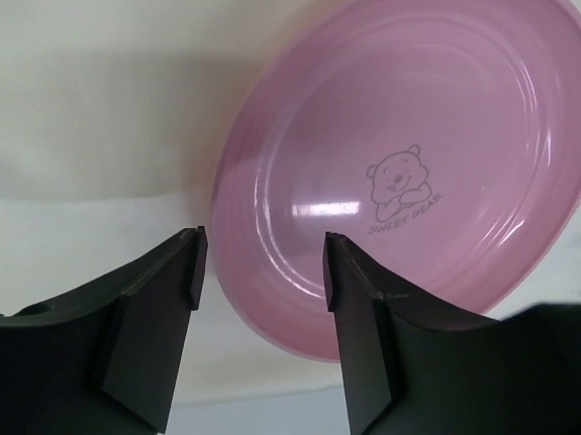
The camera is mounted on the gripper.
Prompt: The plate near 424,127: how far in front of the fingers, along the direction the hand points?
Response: Around 5.6 cm forward.

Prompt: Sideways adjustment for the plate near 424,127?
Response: Estimate: 7.2 cm right.

